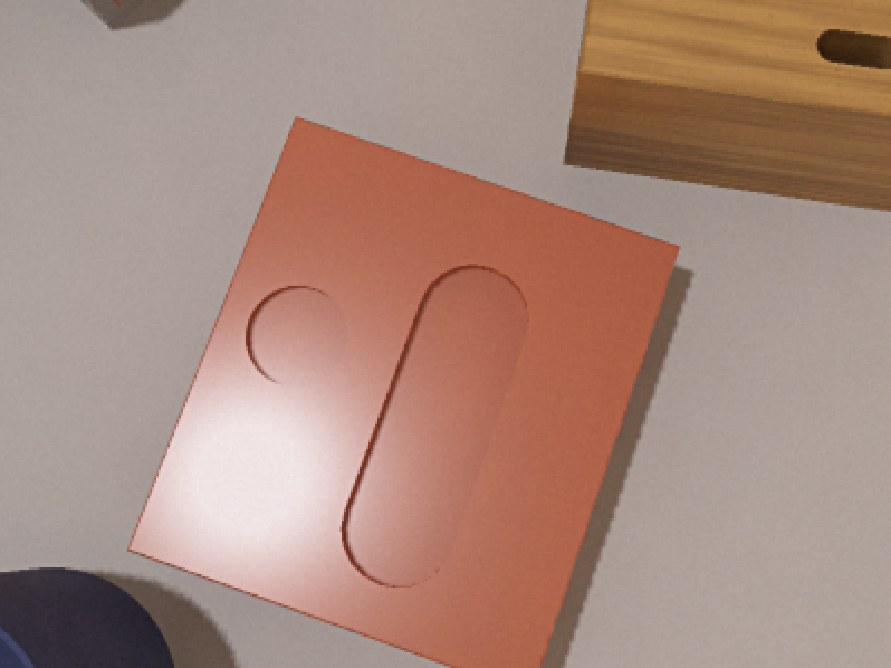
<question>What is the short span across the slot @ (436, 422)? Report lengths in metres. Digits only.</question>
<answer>0.02</answer>
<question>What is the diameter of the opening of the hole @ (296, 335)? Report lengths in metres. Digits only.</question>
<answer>0.02</answer>
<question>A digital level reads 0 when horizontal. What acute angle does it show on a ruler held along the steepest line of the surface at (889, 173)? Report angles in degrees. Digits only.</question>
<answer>90</answer>
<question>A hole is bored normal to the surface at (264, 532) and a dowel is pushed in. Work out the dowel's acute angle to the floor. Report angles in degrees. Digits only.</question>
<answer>90</answer>
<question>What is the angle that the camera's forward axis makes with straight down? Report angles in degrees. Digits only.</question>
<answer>8</answer>
